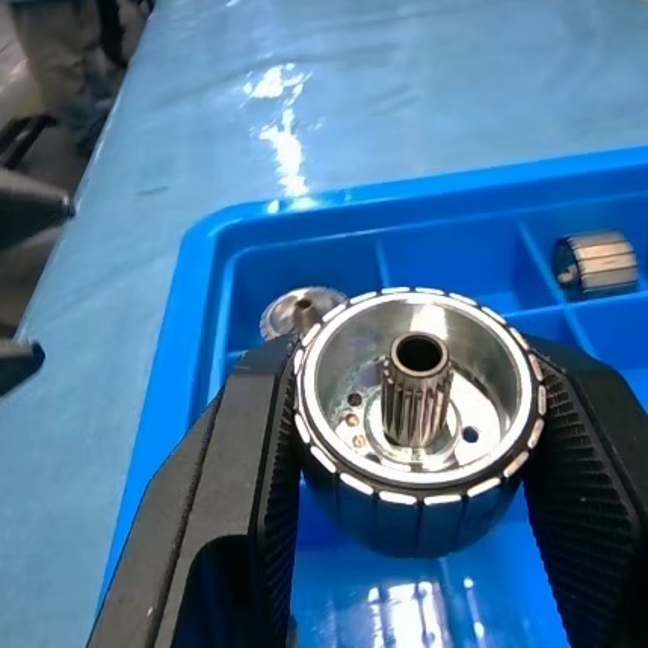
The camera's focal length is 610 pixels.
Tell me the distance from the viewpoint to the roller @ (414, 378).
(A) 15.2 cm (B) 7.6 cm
(B)

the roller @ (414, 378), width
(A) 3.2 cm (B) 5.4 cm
(A)

